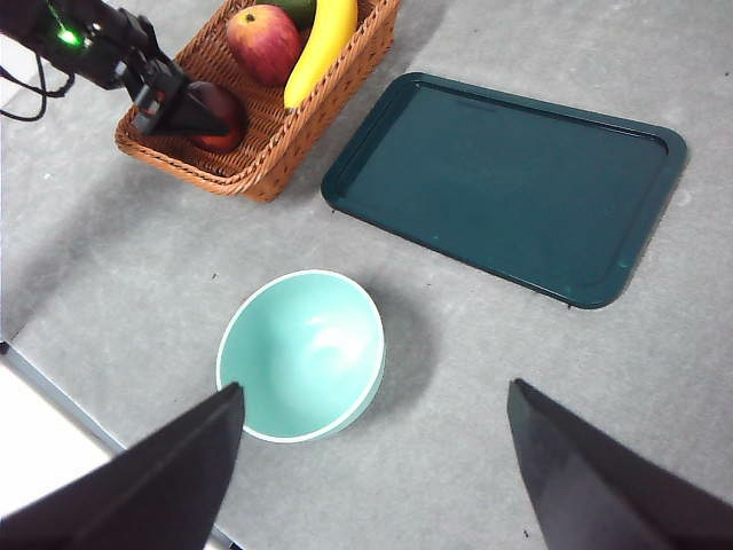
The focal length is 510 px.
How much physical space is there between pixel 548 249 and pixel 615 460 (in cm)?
31.6

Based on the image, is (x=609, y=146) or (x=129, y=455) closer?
(x=129, y=455)

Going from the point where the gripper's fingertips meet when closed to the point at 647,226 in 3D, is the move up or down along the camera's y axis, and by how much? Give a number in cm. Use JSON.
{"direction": "up", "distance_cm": 6.3}

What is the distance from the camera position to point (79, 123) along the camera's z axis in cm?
63.6

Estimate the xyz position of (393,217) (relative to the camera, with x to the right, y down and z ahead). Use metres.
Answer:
(0.015, -0.048, 0.437)

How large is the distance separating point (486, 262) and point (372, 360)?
0.112 meters

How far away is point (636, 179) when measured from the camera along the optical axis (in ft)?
1.280

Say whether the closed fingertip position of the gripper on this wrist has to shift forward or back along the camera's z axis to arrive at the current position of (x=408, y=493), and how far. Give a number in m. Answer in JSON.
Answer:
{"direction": "forward", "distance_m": 0.213}

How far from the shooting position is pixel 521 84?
1.541ft

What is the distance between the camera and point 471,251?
1.312ft

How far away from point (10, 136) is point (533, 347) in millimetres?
692

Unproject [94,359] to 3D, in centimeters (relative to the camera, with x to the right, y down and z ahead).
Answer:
(-24.8, 7.6, 45.9)

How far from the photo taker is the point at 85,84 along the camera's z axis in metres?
0.673

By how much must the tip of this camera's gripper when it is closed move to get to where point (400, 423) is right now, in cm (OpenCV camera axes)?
(1.6, 7.5, 23.6)

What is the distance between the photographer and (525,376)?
1.148 ft

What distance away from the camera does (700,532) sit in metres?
0.065

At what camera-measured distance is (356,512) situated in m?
0.339

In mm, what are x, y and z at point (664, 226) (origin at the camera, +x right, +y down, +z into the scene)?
(207, -34, 372)

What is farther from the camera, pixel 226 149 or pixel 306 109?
pixel 226 149

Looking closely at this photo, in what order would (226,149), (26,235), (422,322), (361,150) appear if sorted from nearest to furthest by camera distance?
(422,322)
(361,150)
(226,149)
(26,235)

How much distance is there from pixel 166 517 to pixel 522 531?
27.7 cm

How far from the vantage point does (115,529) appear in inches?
2.86

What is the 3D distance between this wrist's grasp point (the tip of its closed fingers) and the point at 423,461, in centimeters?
24.1

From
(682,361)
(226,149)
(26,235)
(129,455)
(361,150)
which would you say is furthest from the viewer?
(26,235)

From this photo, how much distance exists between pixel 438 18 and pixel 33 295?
0.498 m

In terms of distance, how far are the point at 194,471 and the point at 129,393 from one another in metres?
0.383

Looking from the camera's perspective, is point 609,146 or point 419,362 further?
point 609,146
